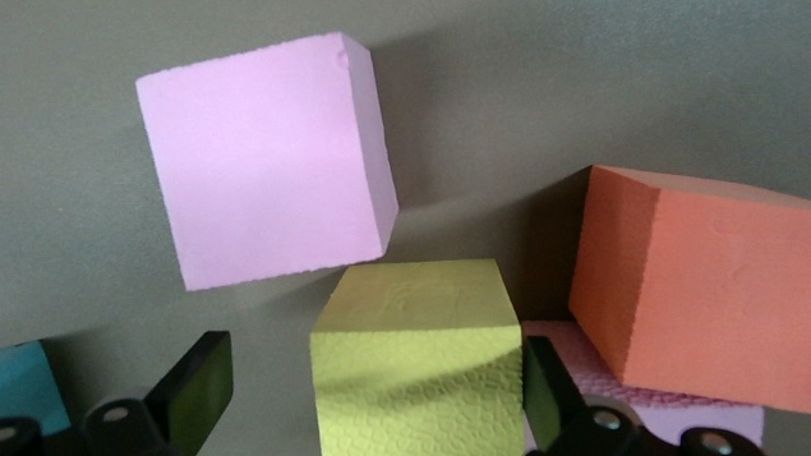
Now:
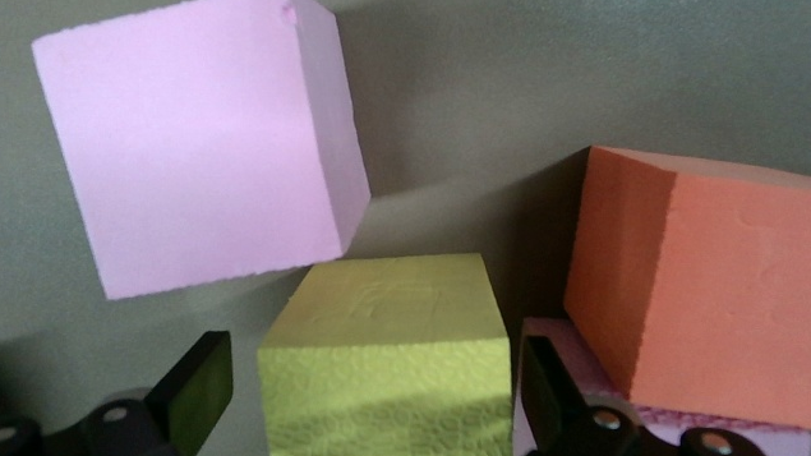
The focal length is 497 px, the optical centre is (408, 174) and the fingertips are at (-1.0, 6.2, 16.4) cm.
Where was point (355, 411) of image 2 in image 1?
[390, 386]
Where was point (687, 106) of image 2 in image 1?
[677, 131]
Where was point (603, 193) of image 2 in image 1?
[601, 206]
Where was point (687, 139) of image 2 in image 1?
[677, 160]
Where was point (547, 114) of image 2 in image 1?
[553, 137]
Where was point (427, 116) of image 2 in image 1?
[448, 138]
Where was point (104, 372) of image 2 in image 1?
[159, 362]
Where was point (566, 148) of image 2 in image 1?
[570, 167]
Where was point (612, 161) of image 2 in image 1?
[609, 178]
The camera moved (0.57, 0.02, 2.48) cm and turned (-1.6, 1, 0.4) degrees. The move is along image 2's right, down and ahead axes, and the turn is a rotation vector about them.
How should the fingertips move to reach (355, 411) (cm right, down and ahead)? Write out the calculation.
Same point in image 1: (390, 386)
Lens distortion: small
With the camera's turn undone = (390, 386) rotated by (1.6, -1, -0.4) degrees = (383, 370)
Parallax in y = 370 - 411 = -41 px
Pixels from centre = 370 - 174 = 196 px
Depth = (focal length * move down - pixels from centre * move ahead) / parallax = (497 * 0.02 - 196 * 2.48) / (-41) = (9.94 - 486.08) / (-41) = -476.14 / (-41) = 11.6 cm
Right of the camera = (x - centre x) * depth / focal length = (355 - 408) * 11.6 / 497 = -1.2 cm
Down from the camera = (y - centre y) * depth / focal length = (411 - 174) * 11.6 / 497 = 5.5 cm
From the fingertips = (right, down, depth) - fingertips = (-1.2, 5.5, 11.6) - (-1.0, 6.2, 16.4) = (-0.2, -0.7, -4.8) cm
Between the fingers? maybe
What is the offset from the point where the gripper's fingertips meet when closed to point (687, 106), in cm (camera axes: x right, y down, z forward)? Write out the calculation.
Same point in image 1: (677, 131)
Lens distortion: small
With the camera's turn undone = (677, 131) rotated by (1.6, -1, -0.4) degrees = (666, 116)
Parallax in x = 666 - 687 = -21 px
Pixels from centre = 666 - 408 = 258 px
Depth = (focal length * move right - pixels from centre * move ahead) / parallax = (497 * 0.57 - 258 * 2.48) / (-21) = (283.29 - 639.84) / (-21) = -356.55 / (-21) = 17.0 cm
Right of the camera = (x - centre x) * depth / focal length = (687 - 408) * 17.0 / 497 = 9.5 cm
Down from the camera = (y - centre y) * depth / focal length = (106 - 174) * 17.0 / 497 = -2.3 cm
From the fingertips = (right, down, depth) - fingertips = (9.5, -2.3, 17.0) - (-1.0, 6.2, 16.4) = (10.5, -8.5, 0.6) cm
Between the fingers? no
